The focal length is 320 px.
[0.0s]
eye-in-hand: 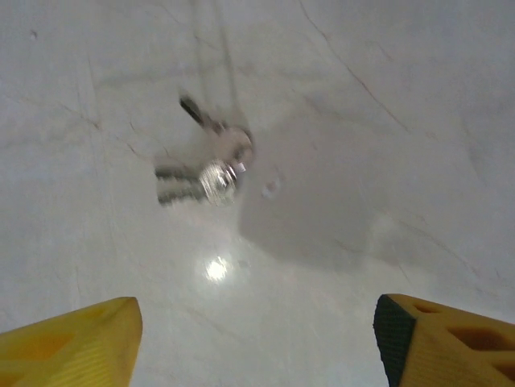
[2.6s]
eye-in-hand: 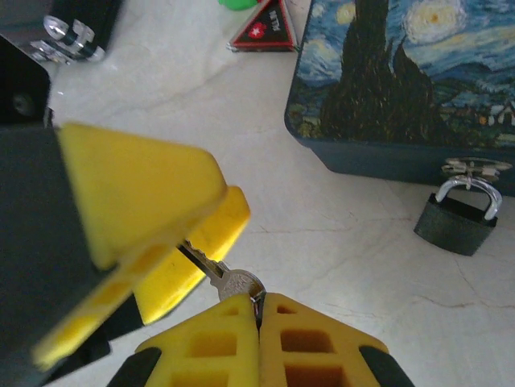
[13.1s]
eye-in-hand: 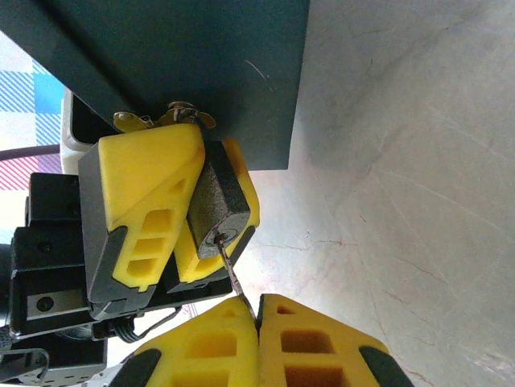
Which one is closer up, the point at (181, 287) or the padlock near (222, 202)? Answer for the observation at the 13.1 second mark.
The padlock near (222, 202).
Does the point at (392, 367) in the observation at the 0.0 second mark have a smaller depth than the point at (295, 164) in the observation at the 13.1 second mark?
Yep.
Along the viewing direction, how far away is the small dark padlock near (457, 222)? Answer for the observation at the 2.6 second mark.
6.2 in.
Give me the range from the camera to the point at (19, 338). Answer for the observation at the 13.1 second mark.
4.9 in.
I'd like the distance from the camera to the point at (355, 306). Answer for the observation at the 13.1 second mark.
6.1 in.
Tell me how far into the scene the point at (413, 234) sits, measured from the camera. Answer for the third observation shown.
4.7 in.
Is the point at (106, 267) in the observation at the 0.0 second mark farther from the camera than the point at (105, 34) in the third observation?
Yep.
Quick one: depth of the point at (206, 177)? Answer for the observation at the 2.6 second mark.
3.3 in.
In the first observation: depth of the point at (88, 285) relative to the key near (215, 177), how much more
1.1 in.
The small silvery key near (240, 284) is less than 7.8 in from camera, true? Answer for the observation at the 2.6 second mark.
Yep.
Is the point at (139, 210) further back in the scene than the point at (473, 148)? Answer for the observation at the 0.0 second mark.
Yep.
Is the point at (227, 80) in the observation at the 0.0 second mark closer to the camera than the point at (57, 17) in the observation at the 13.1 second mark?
Nope.
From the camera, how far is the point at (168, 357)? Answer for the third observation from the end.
6.2 in.
